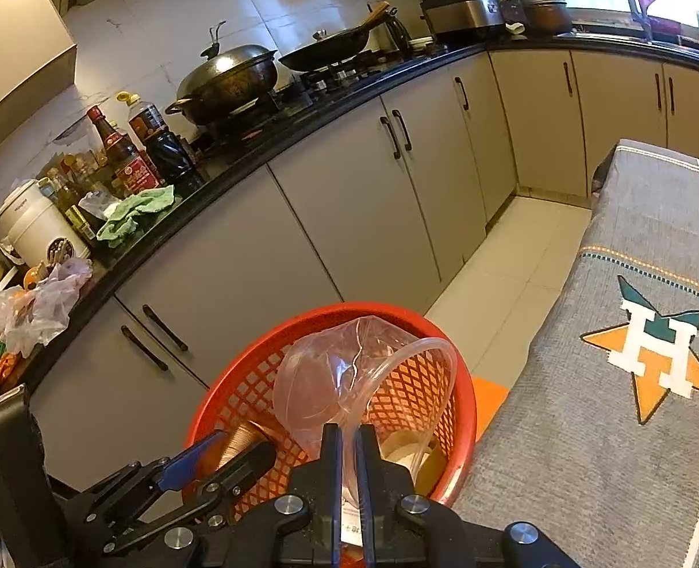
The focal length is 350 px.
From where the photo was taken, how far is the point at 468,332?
1108 mm

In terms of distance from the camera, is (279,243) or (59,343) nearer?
(59,343)

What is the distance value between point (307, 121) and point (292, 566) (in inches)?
31.00

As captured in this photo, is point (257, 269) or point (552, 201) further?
point (552, 201)

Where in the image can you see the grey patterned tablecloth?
(636, 463)

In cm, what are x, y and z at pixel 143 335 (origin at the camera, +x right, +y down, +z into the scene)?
(-38.2, 8.3, 57.1)

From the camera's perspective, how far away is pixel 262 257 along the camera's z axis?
724mm

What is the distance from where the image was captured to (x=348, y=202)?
0.85 metres

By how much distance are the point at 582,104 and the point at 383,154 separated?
2.953 feet

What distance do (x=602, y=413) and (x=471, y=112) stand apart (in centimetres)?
127.0

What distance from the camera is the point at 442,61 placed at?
3.210 ft

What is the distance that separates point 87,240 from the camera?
0.66 metres

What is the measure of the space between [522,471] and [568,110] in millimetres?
1472

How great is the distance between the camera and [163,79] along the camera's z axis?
898mm

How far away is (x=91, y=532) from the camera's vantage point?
10.4 cm

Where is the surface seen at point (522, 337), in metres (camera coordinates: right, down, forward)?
(0.550, 0.152, 1.017)

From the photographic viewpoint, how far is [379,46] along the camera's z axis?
140.9cm
